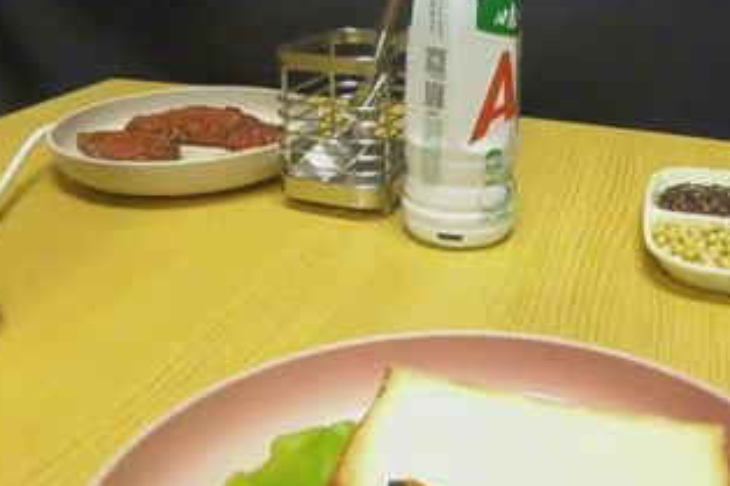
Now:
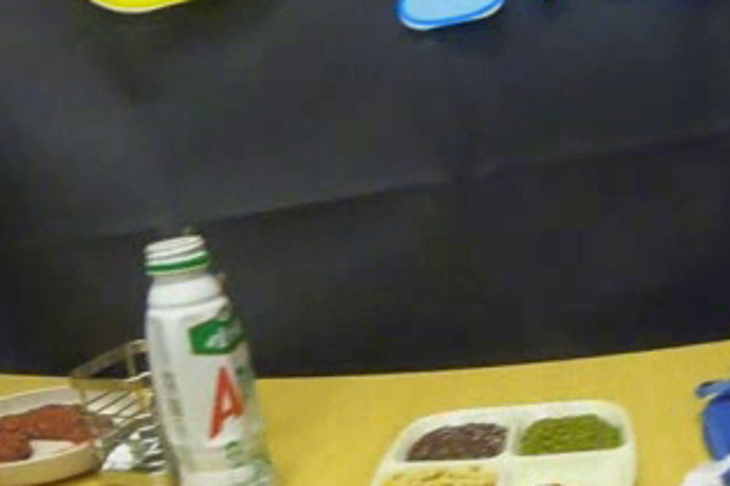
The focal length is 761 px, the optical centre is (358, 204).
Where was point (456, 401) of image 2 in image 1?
[694, 160]
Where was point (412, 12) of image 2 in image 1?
out of view
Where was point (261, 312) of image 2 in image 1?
hidden
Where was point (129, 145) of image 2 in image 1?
out of view
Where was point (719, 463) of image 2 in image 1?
out of view
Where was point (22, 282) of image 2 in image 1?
out of view
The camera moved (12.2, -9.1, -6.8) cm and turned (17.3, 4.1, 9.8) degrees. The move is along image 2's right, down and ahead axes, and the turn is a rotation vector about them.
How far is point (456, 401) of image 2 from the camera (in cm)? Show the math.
Match in image 1: (694, 160)
Lens distortion: too large to triangulate
Depth: about 58.6 cm
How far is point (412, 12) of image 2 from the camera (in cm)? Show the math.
Match in image 1: out of view, so can't triangulate
Depth: about 78.6 cm
